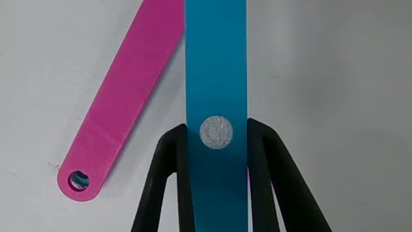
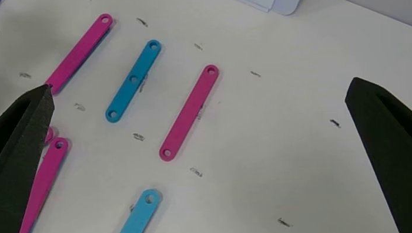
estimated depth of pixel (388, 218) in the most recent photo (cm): 41
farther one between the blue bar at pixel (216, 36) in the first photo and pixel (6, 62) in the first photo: pixel (6, 62) in the first photo
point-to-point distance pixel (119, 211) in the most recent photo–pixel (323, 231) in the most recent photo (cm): 21
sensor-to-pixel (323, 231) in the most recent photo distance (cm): 40
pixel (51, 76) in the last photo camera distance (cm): 45
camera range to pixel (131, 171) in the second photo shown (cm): 42
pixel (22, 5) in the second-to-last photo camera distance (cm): 18
